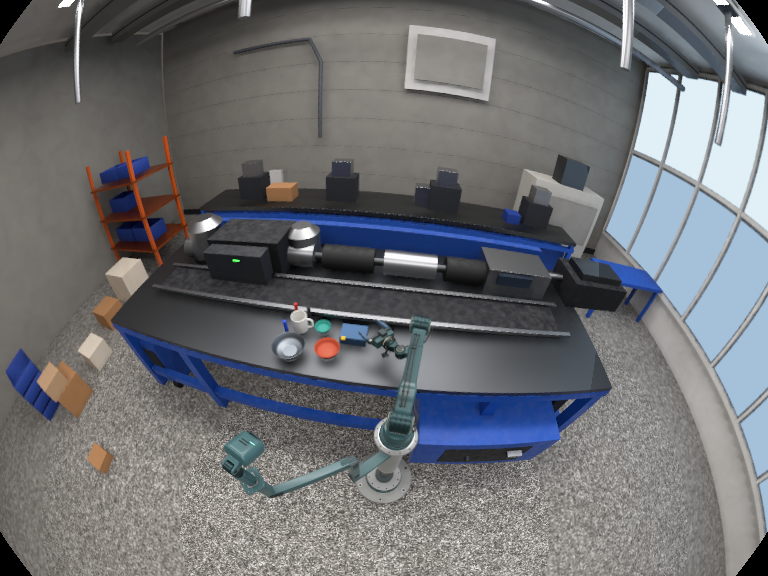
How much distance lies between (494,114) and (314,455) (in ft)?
15.006

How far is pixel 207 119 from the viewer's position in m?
3.477

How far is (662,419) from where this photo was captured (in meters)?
1.648

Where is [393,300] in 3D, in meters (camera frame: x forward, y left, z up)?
(1.676, -0.058, -0.077)

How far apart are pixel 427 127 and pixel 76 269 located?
5.818 metres

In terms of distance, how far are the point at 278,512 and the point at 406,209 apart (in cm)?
313.2

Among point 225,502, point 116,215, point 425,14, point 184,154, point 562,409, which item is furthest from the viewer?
point 184,154

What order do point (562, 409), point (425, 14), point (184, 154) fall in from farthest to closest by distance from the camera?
1. point (184, 154)
2. point (425, 14)
3. point (562, 409)

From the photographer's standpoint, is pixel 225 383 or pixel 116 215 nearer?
pixel 225 383

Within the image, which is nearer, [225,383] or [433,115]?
[225,383]

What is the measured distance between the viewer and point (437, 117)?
133.79 inches

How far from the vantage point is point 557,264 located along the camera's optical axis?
193.5cm

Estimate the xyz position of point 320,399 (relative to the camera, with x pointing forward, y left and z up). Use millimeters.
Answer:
(2016, 504, -886)

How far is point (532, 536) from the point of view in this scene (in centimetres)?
113.4

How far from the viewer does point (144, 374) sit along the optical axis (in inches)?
73.88

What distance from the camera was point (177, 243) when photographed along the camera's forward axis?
3760 millimetres

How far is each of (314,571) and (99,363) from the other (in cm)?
292.4

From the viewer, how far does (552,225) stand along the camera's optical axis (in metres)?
3.220

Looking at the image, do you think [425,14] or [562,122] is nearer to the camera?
[425,14]

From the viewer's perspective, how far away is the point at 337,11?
2.421 metres

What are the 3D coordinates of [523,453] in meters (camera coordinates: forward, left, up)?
(1.392, -0.905, -1.073)

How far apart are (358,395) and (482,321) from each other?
1.151 metres

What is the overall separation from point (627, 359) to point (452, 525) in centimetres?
285.8
